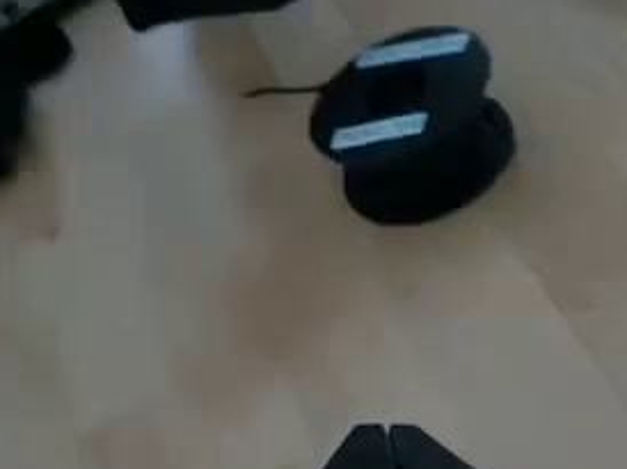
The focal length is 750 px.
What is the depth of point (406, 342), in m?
0.243
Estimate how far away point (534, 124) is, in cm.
27.2
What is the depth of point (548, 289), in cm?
23.0
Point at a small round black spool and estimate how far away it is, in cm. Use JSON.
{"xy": [415, 175], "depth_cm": 25.6}
